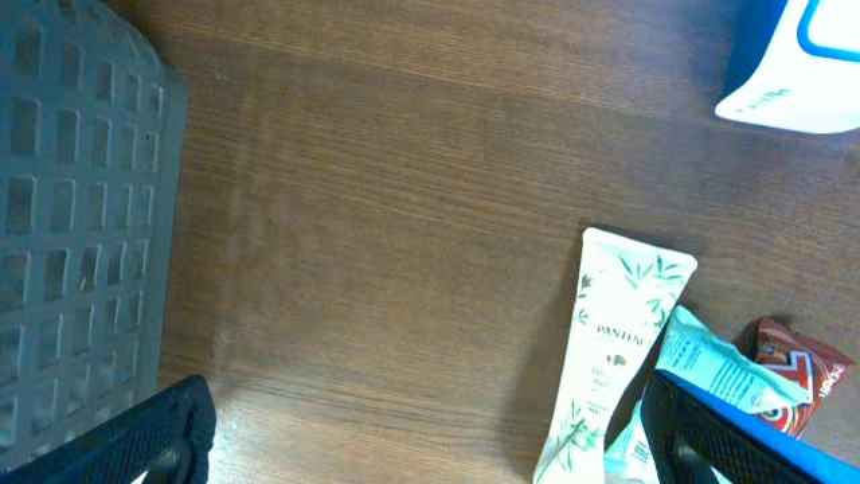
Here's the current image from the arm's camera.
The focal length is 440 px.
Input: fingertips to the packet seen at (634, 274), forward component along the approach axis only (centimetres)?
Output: 18.5 centimetres ahead.
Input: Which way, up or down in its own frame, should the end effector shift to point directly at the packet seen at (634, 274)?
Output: Shift down.
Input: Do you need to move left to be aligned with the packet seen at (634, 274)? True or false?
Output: False.
